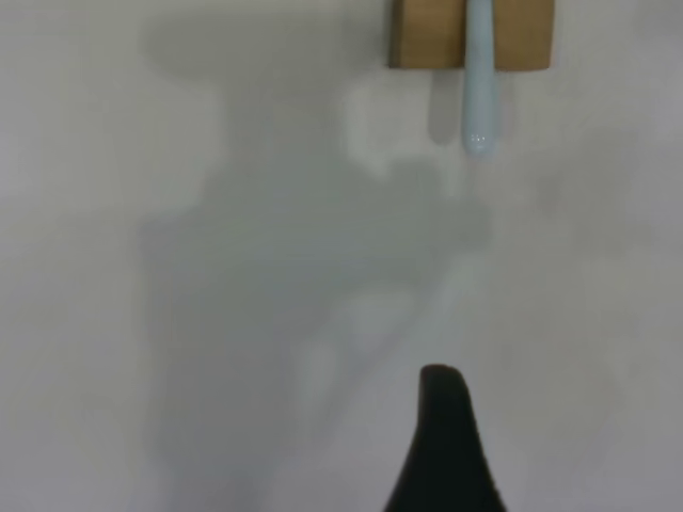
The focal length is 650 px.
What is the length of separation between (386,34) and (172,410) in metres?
0.20

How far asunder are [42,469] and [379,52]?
25.7 cm

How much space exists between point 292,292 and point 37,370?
125 millimetres

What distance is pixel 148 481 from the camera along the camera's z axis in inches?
12.96

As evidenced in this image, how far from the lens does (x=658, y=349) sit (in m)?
0.34

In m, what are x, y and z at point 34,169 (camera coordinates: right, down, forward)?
(-0.139, -0.042, 0.293)

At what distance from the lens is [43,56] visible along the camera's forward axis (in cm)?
28.3

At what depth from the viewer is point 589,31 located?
301mm

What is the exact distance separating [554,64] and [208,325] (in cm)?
20.2

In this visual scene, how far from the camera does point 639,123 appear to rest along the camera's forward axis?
0.31 meters

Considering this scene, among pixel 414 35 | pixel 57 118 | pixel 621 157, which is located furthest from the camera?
pixel 621 157

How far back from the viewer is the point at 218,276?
31.0 centimetres

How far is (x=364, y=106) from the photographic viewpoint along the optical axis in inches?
11.77

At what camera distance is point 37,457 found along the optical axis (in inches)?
12.65

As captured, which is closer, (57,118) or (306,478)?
(57,118)

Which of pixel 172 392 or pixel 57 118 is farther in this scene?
pixel 172 392

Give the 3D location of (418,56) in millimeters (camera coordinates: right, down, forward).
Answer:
(28, -85, 266)

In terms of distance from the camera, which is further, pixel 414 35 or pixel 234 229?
pixel 234 229

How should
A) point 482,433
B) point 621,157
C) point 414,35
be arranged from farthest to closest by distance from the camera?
point 482,433 → point 621,157 → point 414,35

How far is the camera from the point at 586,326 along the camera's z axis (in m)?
0.33

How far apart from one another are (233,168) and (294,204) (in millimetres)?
32

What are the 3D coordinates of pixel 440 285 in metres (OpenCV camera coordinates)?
(0.045, 0.011, 0.320)
